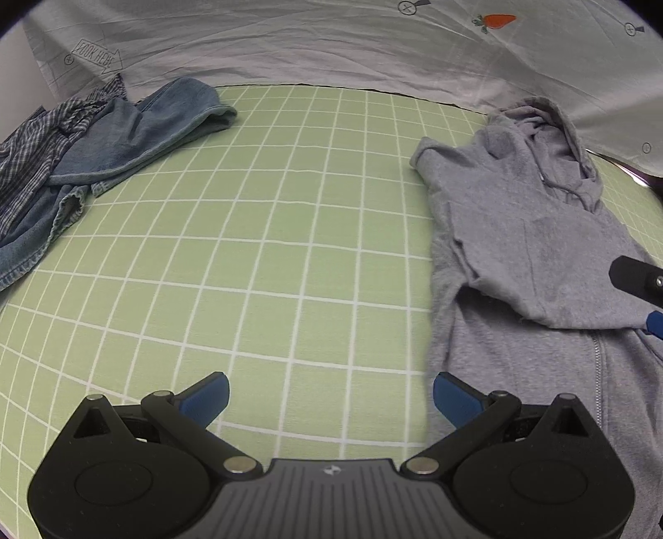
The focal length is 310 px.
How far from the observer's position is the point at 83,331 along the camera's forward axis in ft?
0.65

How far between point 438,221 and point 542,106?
0.40 m

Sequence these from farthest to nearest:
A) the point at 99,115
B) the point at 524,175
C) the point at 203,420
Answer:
the point at 99,115 > the point at 524,175 > the point at 203,420

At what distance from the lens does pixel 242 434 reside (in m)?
0.17

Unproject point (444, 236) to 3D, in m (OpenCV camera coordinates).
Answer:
(0.089, -0.052, 0.228)

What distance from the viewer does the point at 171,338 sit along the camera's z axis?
0.20 m

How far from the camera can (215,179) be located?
28.1 cm

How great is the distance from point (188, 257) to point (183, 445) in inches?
7.83

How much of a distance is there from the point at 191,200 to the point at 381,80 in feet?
1.18

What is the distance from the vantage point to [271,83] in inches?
15.88

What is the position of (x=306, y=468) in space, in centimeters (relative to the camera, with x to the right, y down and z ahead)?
(-0.5, 3.6, 6.0)

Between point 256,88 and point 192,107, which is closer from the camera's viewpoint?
point 192,107

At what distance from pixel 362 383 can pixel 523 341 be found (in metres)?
0.13

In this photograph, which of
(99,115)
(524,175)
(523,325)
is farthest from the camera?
(99,115)

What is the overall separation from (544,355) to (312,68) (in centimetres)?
50.8

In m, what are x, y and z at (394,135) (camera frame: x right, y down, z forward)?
(0.077, -0.201, 0.330)

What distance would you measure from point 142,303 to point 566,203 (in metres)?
0.44

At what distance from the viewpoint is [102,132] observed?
0.29 metres

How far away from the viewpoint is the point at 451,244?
216 mm

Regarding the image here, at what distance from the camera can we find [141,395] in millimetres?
178

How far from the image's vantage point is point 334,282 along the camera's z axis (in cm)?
22.5

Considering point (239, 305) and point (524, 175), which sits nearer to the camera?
point (239, 305)

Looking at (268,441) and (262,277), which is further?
(262,277)
